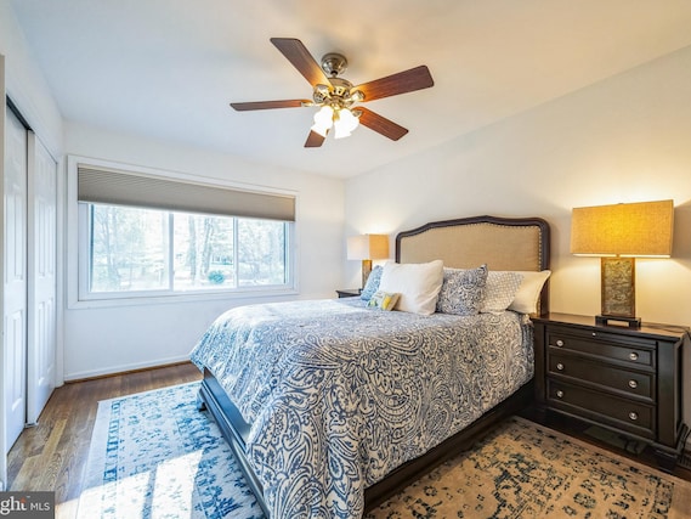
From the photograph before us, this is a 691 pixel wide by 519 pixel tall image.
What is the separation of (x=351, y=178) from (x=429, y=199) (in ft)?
5.26

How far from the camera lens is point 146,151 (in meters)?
3.47

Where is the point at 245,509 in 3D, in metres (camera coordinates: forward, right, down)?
(1.52, -0.47, 1.19)

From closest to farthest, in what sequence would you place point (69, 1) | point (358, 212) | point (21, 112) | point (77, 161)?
point (69, 1) < point (21, 112) < point (77, 161) < point (358, 212)

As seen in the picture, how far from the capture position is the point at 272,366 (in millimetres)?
1487

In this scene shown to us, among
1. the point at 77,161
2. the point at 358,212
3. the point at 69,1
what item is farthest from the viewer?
the point at 358,212

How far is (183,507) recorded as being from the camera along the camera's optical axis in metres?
1.55

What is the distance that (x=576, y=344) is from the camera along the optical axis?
202cm

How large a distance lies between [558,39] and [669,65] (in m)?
0.84

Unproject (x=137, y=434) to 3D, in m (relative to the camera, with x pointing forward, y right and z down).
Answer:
(2.22, -1.41, 1.20)

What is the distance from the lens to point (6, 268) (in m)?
1.92

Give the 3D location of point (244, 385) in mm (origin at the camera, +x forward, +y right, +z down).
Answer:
(1672, -521, 662)

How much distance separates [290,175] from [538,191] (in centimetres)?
309

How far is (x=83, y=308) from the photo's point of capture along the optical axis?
320 cm

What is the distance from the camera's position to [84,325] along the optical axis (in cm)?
321

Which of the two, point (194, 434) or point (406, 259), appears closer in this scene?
point (194, 434)

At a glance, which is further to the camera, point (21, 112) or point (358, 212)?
point (358, 212)

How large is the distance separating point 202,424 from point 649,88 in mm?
3903

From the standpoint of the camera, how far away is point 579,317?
223 cm

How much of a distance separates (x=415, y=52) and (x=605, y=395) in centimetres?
247

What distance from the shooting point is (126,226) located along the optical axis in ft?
11.4

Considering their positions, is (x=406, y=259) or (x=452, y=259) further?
(x=406, y=259)

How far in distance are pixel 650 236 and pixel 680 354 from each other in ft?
2.40
